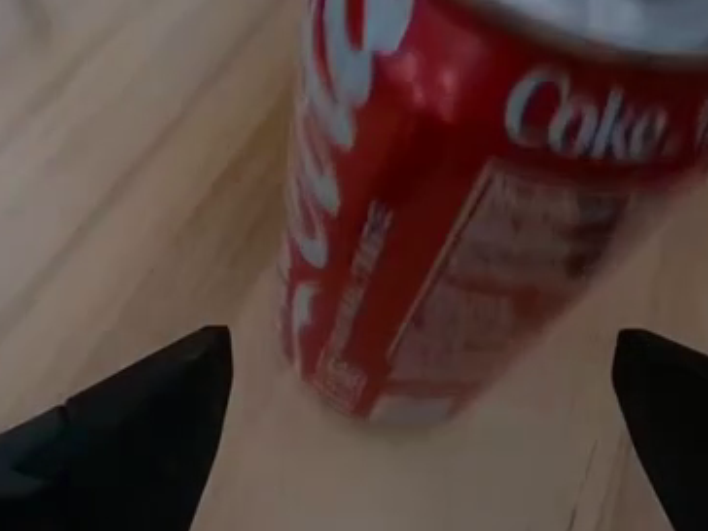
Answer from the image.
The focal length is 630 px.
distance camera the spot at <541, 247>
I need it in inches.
3.4
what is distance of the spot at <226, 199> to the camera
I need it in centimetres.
18.9
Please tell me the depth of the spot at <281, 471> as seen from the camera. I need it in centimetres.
15.4
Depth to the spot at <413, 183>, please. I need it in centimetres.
8.3
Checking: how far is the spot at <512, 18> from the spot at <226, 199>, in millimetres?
135
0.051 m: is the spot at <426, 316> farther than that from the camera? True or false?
True.
